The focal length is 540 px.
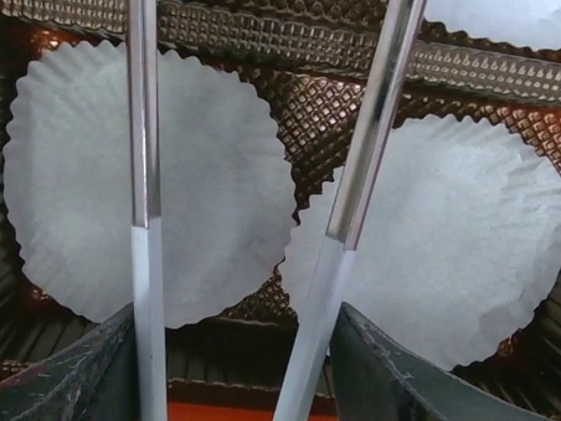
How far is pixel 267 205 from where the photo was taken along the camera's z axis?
6.69 inches

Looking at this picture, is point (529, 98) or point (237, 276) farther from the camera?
point (237, 276)

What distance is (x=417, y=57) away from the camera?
0.449 feet

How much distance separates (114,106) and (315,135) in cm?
6.2

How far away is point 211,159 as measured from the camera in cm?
16.7

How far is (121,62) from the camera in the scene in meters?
0.15

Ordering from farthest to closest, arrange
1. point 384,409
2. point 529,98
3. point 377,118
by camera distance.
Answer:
point 529,98 > point 377,118 > point 384,409

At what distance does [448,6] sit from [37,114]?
0.408 feet

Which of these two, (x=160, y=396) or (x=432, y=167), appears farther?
(x=432, y=167)

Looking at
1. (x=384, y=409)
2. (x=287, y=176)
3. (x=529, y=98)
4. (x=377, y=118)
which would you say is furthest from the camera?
(x=287, y=176)

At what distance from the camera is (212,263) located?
175mm

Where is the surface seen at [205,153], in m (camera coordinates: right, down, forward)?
(-0.023, -0.018, 0.166)

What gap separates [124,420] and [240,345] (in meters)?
0.07

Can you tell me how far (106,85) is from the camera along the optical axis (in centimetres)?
15.8

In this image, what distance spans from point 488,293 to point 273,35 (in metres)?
0.12

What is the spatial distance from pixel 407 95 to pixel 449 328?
0.265 feet

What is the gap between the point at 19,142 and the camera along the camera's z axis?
153 mm

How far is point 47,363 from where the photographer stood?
0.10 meters

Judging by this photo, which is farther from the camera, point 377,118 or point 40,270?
point 40,270

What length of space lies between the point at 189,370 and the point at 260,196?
0.06 meters

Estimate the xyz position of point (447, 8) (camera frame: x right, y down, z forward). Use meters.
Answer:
(0.048, -0.059, 0.161)

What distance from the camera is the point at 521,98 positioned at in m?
0.15

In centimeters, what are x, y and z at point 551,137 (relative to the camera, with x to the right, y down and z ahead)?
(8.7, -2.3, 17.8)
